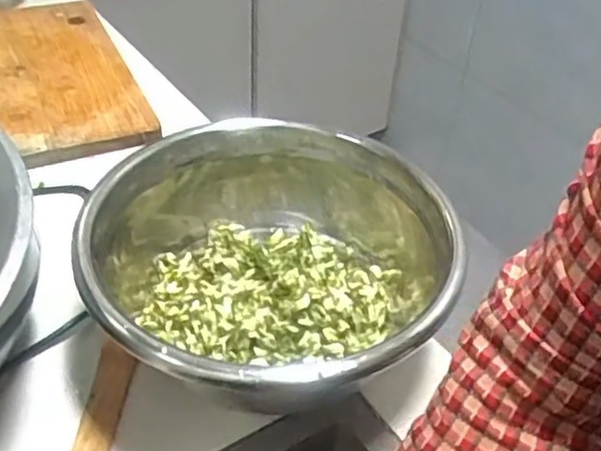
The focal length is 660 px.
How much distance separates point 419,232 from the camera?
0.545m

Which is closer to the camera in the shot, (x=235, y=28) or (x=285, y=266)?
(x=285, y=266)

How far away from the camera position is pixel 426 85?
1.661 m

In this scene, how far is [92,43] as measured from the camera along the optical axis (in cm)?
87.3

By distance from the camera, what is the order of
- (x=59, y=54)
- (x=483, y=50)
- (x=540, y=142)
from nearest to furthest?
(x=59, y=54) < (x=483, y=50) < (x=540, y=142)

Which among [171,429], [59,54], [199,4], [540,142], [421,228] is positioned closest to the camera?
[171,429]

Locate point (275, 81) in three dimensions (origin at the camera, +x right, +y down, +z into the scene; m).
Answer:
(-0.061, -0.346, 1.612)

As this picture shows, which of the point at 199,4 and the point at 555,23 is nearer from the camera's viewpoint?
the point at 199,4

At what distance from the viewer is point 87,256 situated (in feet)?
1.441

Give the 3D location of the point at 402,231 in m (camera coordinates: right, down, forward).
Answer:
(0.084, 0.005, 0.545)

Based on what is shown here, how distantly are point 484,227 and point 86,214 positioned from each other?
5.191 feet

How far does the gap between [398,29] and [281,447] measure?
1.384m

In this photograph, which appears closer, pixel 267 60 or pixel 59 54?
pixel 59 54

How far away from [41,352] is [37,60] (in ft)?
1.464

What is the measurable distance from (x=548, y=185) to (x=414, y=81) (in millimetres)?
549

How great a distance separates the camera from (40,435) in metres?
0.461

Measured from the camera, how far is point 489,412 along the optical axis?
0.312m

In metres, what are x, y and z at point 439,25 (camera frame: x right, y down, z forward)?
(0.324, -0.466, 1.550)

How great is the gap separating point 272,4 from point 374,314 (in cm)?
105.2

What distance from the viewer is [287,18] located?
4.839 ft

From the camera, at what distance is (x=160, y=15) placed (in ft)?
4.553

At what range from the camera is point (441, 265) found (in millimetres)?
548

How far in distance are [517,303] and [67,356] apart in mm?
348
